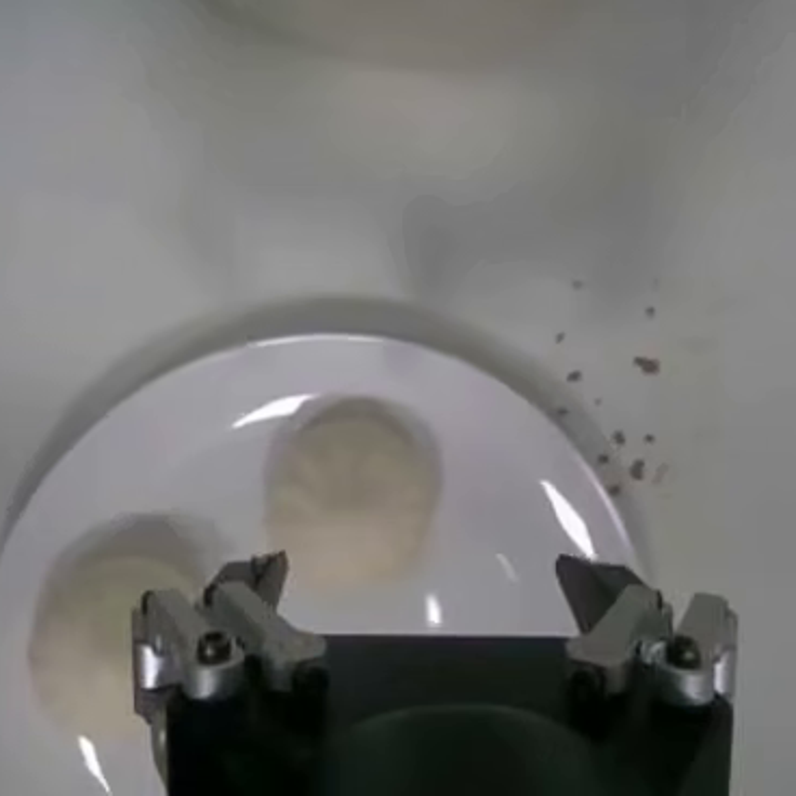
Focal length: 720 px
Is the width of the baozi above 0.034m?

Yes.

